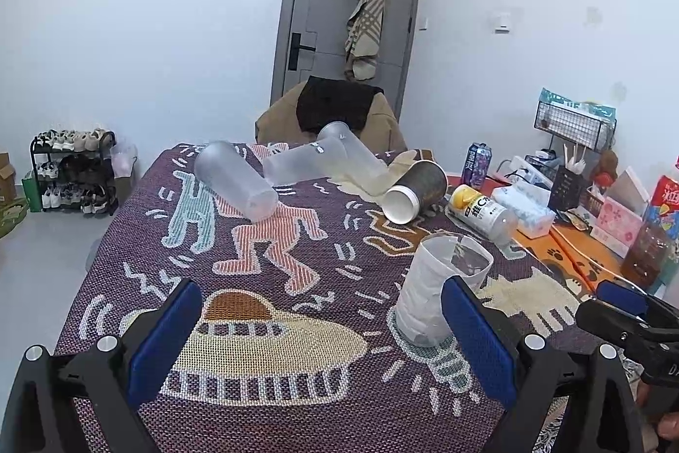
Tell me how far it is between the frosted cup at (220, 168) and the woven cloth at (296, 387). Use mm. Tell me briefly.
Around 346 mm.
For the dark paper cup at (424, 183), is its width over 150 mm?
nope
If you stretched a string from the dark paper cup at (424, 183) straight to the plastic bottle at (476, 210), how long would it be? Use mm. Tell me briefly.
Around 106 mm.
